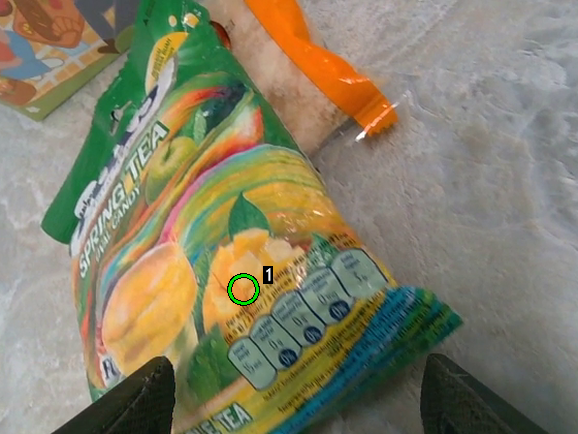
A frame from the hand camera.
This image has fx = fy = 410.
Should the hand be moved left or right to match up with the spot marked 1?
Left, no doubt.
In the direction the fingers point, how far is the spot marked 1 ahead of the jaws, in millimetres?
8 mm from the fingertips.
